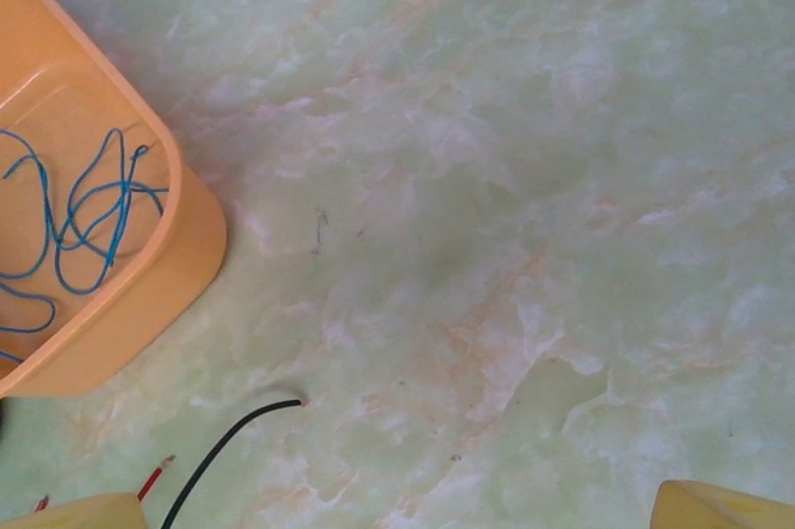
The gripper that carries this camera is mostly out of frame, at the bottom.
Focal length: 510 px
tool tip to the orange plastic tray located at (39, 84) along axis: 0.30 meters
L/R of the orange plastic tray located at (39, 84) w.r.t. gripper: left
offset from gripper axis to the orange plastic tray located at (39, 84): 0.24 meters left, 0.07 meters up
